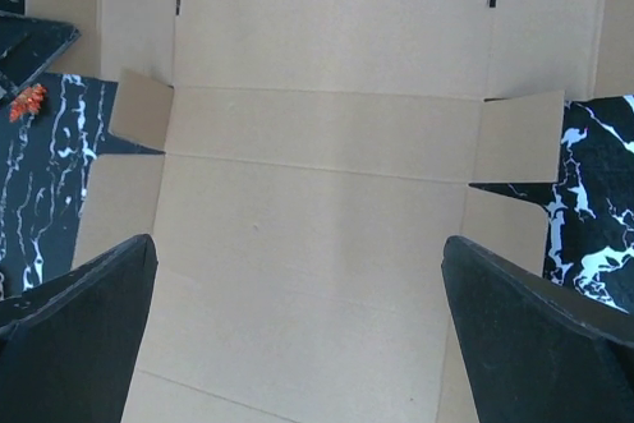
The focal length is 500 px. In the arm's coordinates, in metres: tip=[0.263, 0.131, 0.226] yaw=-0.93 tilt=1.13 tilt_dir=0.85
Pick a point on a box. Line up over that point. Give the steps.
Box: pixel (336, 51)
Going straight down, the gripper lands at: (430, 271)
Gap right in the image: about -0.059 m
Gap up in the image: about 0.167 m
Image right, in the arm's axes = (cos(yaw), sin(yaw)) = (cos(-0.93), sin(-0.93)) = (0.598, -0.802)
Image up, in the arm's axes = (-sin(yaw), cos(yaw)) = (0.802, 0.598)
Move = gap right * image right + gap up * image up = -0.059 * (0.598, -0.802) + 0.167 * (0.802, 0.598) = (0.099, 0.147) m
Target = tip + move = (0.263, 0.131) + (0.099, 0.147) = (0.362, 0.278) m
Length of the move = sqrt(0.099^2 + 0.147^2) = 0.177 m
Already lined up (within 0.02 m)? 0.177 >= 0.02, so no
